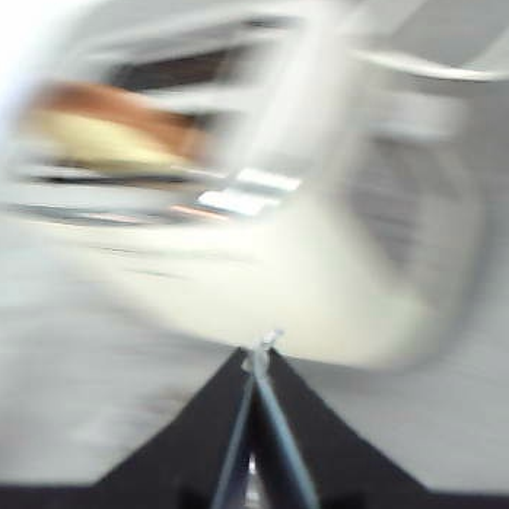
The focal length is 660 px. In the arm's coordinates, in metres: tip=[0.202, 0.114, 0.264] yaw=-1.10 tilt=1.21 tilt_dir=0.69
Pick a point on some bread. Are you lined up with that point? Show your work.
Bread: at (113, 127)
Spot straight below the gripper: below the picture
Error right in the picture ≈ -0.115 m
Error up in the picture ≈ 0.206 m
Picture right, in the arm's axes = (cos(yaw), sin(yaw)) = (cos(-1.10), sin(-1.10)) = (0.454, -0.891)
Picture up, in the arm's axes = (-sin(yaw), cos(yaw)) = (0.891, 0.454)
Move = error right * picture right + error up * picture up = -0.115 * (0.454, -0.891) + 0.206 * (0.891, 0.454) = (0.131, 0.196) m
Goal = tip + move = (0.202, 0.114) + (0.131, 0.196) = (0.333, 0.310) m
Length of the move = sqrt(0.131^2 + 0.196^2) = 0.236 m
Lined up (within 0.02 m)? 0.236 >= 0.02, so no
